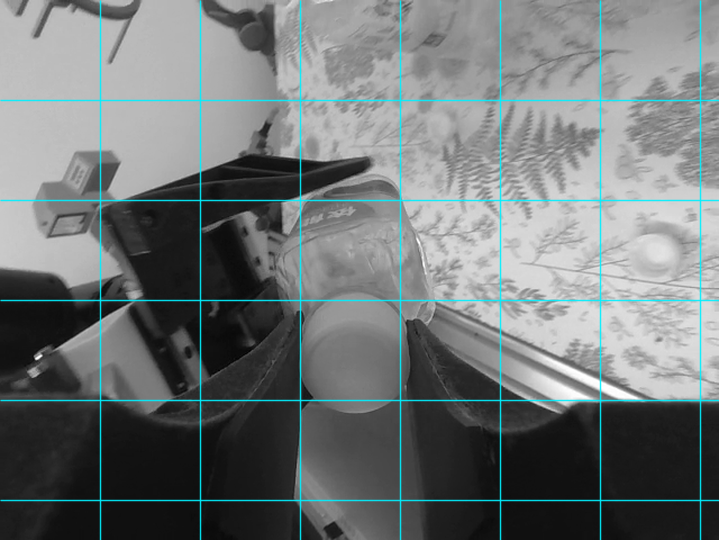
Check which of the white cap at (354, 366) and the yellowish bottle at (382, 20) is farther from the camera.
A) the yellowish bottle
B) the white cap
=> A
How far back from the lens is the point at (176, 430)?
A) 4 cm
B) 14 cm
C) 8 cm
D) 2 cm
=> A
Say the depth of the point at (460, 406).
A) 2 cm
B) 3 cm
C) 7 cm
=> C
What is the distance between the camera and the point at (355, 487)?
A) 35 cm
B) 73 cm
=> B
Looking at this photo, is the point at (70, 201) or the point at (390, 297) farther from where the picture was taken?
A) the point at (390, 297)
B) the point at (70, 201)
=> B
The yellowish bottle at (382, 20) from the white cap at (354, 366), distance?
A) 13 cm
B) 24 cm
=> B
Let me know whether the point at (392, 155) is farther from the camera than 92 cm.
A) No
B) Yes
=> A
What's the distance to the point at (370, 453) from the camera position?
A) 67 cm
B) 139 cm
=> A
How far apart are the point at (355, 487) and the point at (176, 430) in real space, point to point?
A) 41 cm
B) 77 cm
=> B
